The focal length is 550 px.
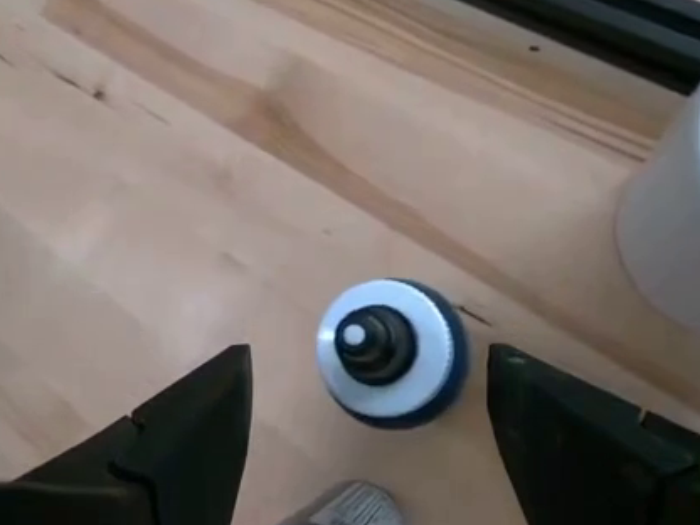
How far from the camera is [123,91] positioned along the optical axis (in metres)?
0.251

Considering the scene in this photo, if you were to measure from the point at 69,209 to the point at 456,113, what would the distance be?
17.5 cm

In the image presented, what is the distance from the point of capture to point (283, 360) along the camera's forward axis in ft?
0.680

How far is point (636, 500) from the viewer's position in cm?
6.4

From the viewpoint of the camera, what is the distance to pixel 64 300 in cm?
23.3

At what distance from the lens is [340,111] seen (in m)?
0.226

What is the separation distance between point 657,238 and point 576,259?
3.7cm

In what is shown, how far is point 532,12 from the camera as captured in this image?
21.0 cm

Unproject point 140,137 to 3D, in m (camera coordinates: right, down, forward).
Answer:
(-0.095, -0.057, 0.244)

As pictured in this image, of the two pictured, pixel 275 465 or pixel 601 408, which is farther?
pixel 275 465

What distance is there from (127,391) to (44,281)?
66 mm

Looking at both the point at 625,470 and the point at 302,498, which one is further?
the point at 302,498

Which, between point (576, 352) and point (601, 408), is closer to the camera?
point (601, 408)

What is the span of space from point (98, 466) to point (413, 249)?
15.9 cm

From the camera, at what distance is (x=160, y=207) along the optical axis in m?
0.233

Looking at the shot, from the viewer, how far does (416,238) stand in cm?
20.8

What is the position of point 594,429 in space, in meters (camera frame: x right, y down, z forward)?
(0.031, 0.022, 0.071)

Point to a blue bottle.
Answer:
(389, 350)
